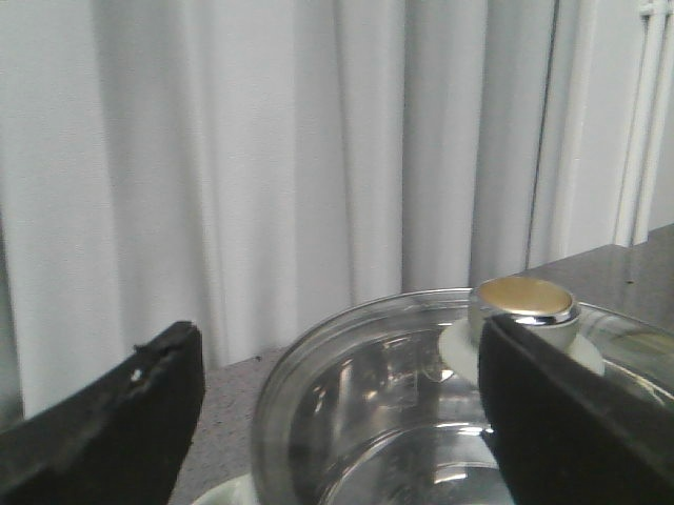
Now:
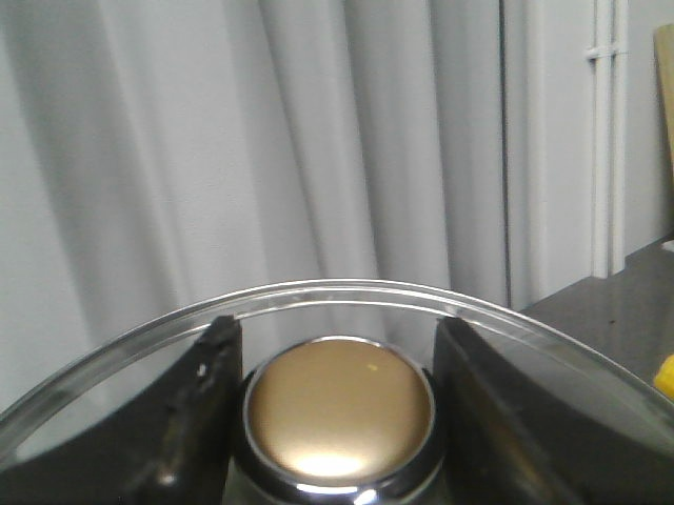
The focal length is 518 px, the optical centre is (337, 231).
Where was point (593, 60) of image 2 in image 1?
[647, 17]
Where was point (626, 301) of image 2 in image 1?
[645, 267]
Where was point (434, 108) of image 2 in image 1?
[482, 33]
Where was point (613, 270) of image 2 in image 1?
[635, 241]
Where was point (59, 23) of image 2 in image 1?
out of view
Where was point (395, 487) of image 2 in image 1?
moved
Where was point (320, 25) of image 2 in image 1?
out of view
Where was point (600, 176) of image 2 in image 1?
[636, 141]
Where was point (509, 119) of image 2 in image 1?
[554, 63]
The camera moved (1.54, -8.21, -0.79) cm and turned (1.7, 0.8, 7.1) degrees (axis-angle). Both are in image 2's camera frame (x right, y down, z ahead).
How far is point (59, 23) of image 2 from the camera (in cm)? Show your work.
Same point in image 1: out of view, so can't triangulate
Estimated depth: about 41.5 cm
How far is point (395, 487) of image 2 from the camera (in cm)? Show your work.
Same point in image 1: it moved, so can't triangulate
Estimated depth: about 8.3 cm
